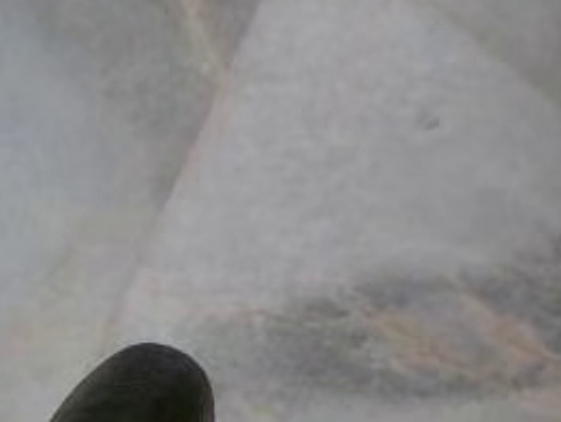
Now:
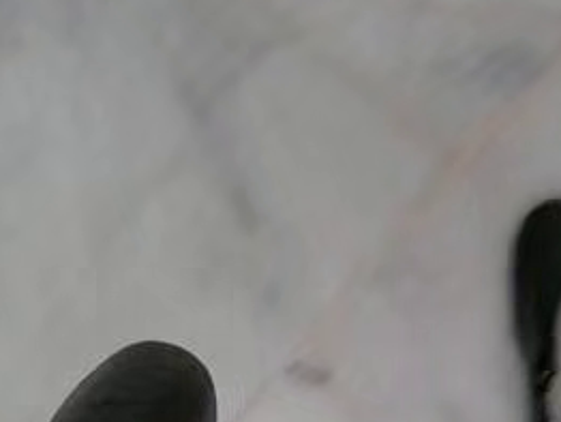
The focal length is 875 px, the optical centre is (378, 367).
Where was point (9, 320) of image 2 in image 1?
out of view
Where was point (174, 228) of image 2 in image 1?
out of view
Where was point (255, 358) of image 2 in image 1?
out of view
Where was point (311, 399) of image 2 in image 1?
out of view
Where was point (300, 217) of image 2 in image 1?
out of view
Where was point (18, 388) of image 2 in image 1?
out of view
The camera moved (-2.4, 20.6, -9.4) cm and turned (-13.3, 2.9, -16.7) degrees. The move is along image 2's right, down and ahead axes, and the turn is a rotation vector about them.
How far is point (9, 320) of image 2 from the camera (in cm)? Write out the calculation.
In image 1: out of view, so can't triangulate
Estimated depth ≈ 65.1 cm
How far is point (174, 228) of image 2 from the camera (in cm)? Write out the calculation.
In image 1: out of view, so can't triangulate
Estimated depth ≈ 62.7 cm
